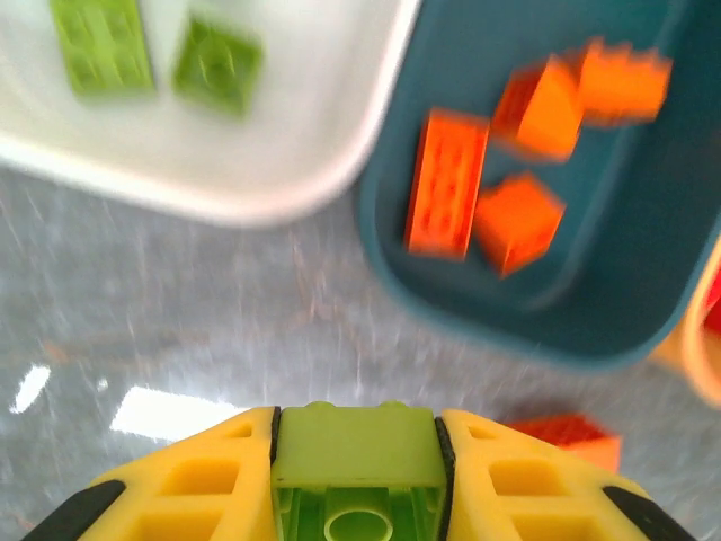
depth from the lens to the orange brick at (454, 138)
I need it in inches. Approximately 8.6 in.
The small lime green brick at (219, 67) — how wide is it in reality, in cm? Approximately 3.0 cm.
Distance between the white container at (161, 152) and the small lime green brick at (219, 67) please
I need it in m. Approximately 0.047 m.
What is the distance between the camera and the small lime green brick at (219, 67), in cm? Approximately 17.9 cm.
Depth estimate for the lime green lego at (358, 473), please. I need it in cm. Approximately 7.4 cm.
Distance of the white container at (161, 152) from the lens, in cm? Approximately 19.7 cm.
